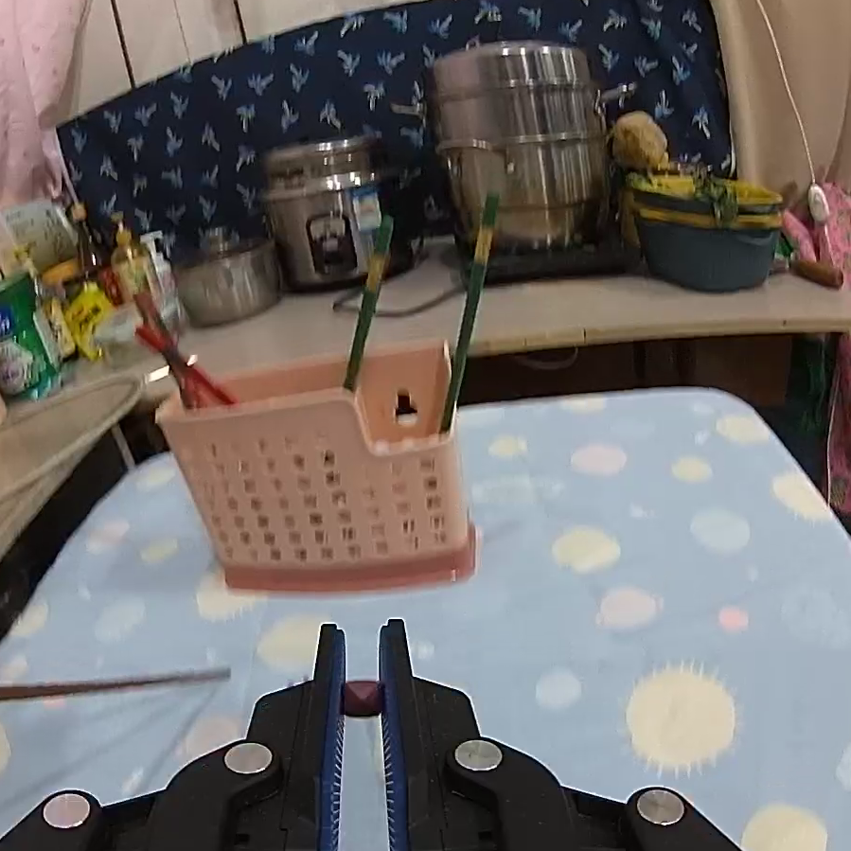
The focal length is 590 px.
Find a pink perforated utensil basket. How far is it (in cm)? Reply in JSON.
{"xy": [321, 488], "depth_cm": 36.3}
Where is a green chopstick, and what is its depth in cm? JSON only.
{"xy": [489, 210], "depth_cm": 28.8}
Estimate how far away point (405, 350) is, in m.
0.367
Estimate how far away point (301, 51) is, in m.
0.915
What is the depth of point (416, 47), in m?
0.894
